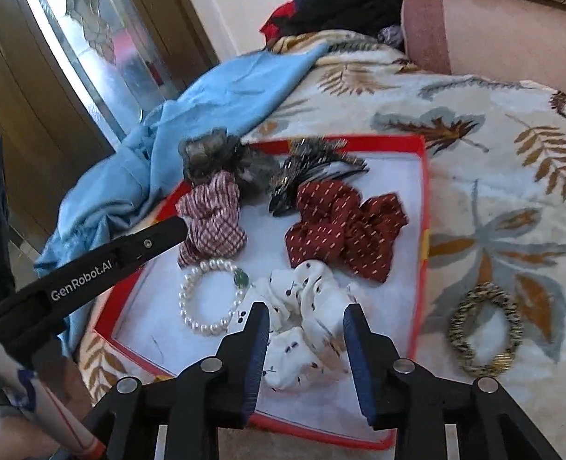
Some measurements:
The additional distance from the camera to the spot at pixel (440, 53), beyond the spot at pixel (106, 311), is 18.5 centimeters.
The z-distance from the camera to the spot at pixel (161, 195) is 37.2 centimeters.
The spot at pixel (366, 250) lies at a distance from the spot at pixel (106, 311) of about 24.5 centimeters.
Measured in 3D, the distance from the spot at pixel (440, 53) to the spot at pixel (196, 300) is 58.8 centimeters.
The spot at pixel (449, 197) has a depth from the camera of 22.2 centimeters.
For the spot at pixel (366, 250) versus the spot at pixel (152, 160), the deeper object is the spot at pixel (152, 160).
The estimated distance from the spot at pixel (449, 197) to the spot at pixel (161, 195) is 35.2 centimeters.
